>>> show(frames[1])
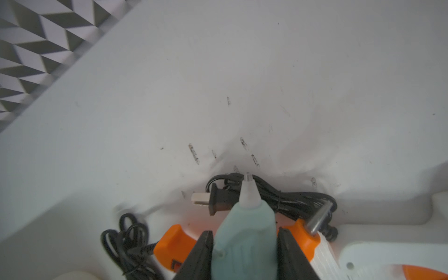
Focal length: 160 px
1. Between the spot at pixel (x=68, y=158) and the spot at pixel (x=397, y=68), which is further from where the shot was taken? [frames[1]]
the spot at pixel (x=68, y=158)
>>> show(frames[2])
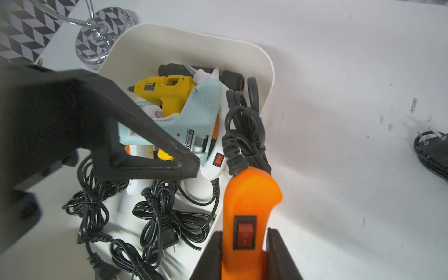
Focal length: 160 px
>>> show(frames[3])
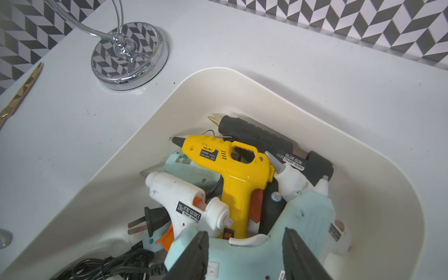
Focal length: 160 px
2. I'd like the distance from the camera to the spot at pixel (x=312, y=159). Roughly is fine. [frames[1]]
around 5 in
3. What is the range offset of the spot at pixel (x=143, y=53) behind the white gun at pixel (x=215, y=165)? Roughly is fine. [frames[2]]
around 3 in
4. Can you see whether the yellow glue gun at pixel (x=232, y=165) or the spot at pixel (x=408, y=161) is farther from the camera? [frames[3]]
the spot at pixel (x=408, y=161)
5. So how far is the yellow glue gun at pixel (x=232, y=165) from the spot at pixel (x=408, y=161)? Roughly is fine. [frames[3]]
around 9 in
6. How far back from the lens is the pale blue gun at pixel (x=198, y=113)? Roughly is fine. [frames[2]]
around 6 in
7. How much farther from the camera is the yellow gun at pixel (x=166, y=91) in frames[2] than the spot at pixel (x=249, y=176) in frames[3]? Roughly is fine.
1 in
